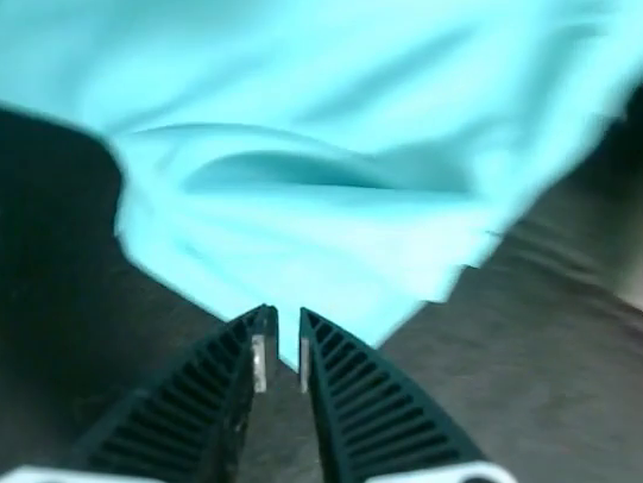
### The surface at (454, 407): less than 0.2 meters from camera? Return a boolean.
false

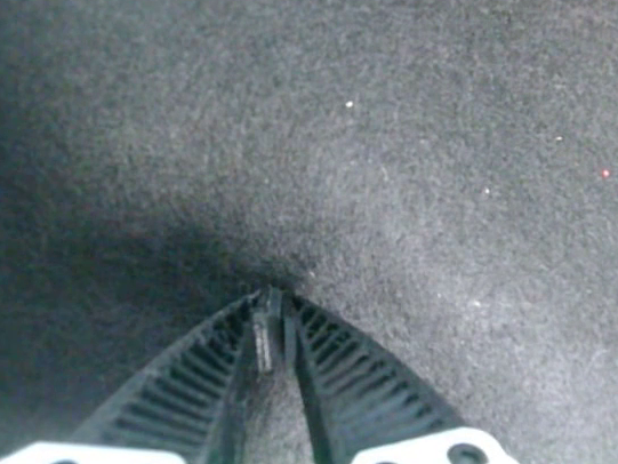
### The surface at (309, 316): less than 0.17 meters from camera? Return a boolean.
true

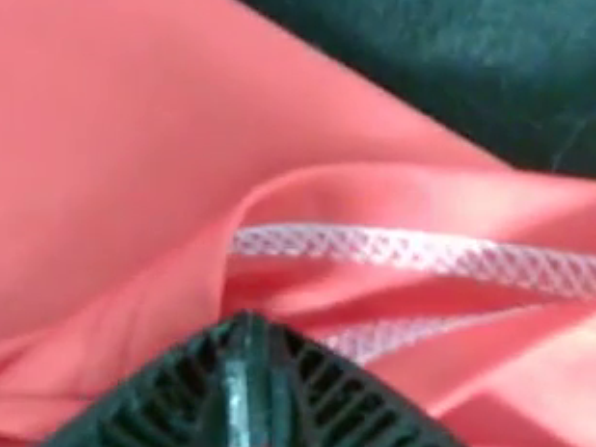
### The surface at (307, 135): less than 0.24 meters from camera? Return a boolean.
true

